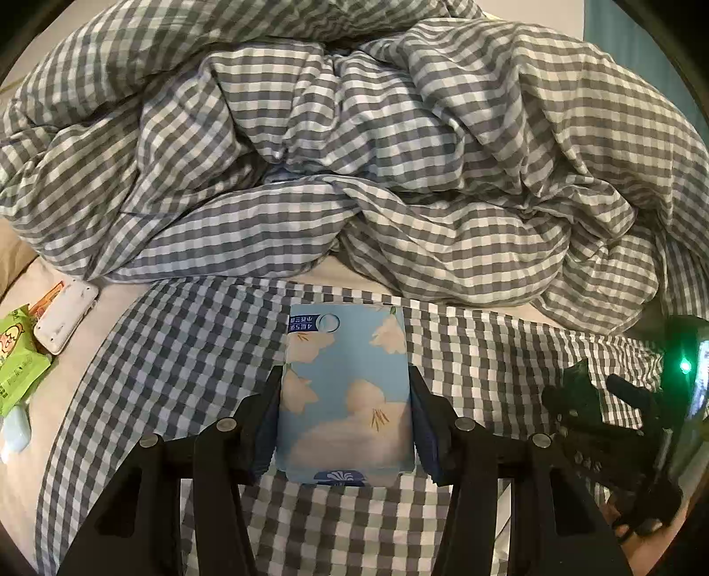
Operator: Estimate how far the surface at x=114, y=350 lies from the surface at x=513, y=219 in the physical scene. I need it in centimetres. Just the number.
Robot: 40.4
Operator: Which has the lower depth value, the surface at x=513, y=219 or the surface at x=255, y=504?
Robot: surface at x=255, y=504
Operator: Which of the surface at x=481, y=99 and the surface at x=282, y=223 is at the greater distance from the camera?
Robot: surface at x=282, y=223
Operator: Checking: how far is the surface at x=320, y=441 from my camera right now (centimetres)? Just the number.
Robot: 8.8
Operator: Would the surface at x=462, y=400 be more than 30 centimetres from the camera in this shot?
Robot: no
Operator: Find the depth of the surface at x=114, y=350. I need it in centimetres. Just the number.
Robot: 18.5
